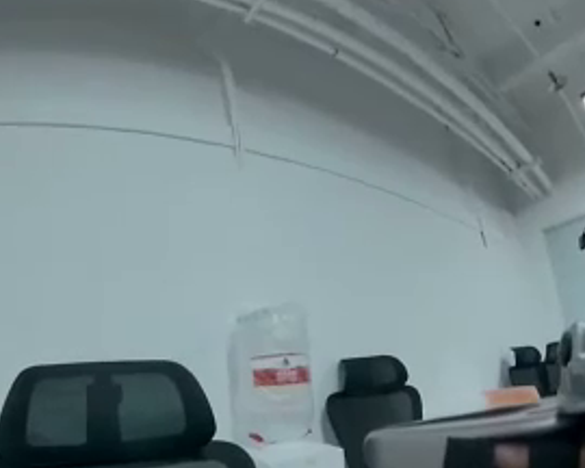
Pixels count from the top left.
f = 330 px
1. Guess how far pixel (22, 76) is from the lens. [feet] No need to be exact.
~3 ft
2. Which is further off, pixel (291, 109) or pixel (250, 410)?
pixel (291, 109)
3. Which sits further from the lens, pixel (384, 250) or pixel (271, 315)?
pixel (384, 250)
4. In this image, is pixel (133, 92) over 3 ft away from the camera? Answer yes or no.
yes
